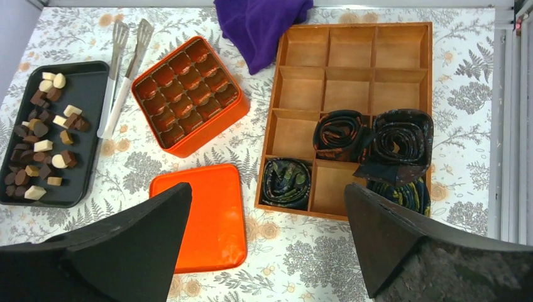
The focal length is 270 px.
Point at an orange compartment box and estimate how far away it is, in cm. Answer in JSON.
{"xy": [187, 94], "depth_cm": 52.7}
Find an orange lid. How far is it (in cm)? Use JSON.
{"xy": [214, 243], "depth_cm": 48.7}
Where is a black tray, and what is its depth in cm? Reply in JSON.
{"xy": [85, 75], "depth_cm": 66.4}
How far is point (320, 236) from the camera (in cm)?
45.5
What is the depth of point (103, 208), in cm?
56.1
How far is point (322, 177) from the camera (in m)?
0.47
